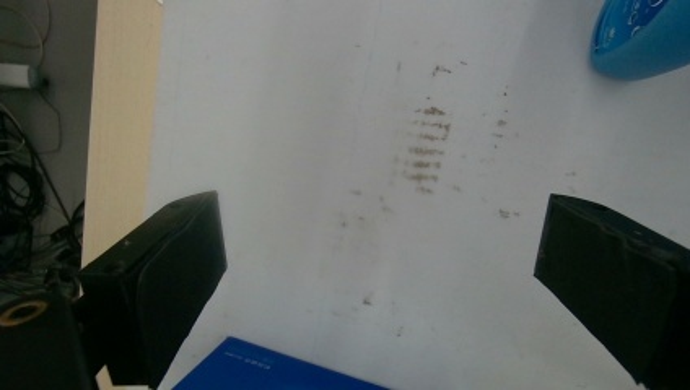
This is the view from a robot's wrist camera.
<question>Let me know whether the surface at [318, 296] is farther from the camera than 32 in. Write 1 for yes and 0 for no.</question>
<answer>0</answer>
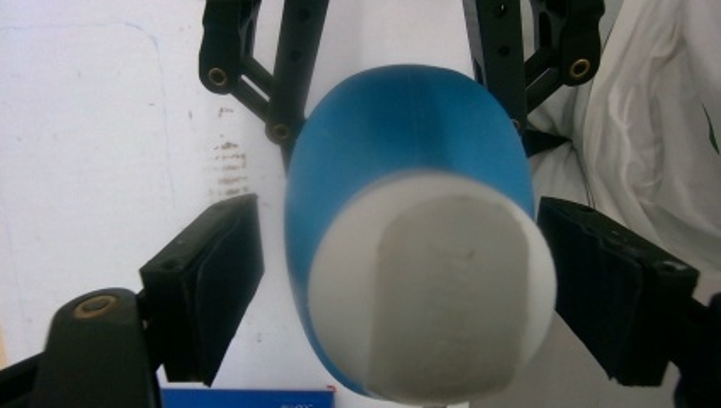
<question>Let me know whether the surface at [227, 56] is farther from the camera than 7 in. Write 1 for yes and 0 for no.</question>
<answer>0</answer>
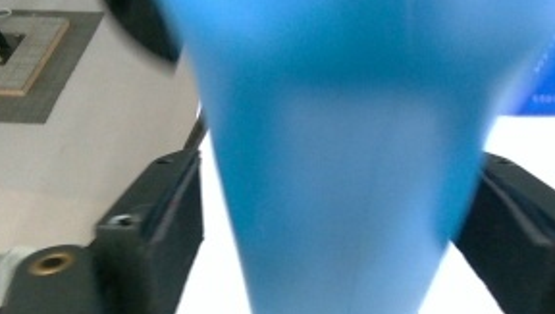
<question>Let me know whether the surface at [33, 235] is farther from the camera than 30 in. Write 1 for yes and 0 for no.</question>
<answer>1</answer>
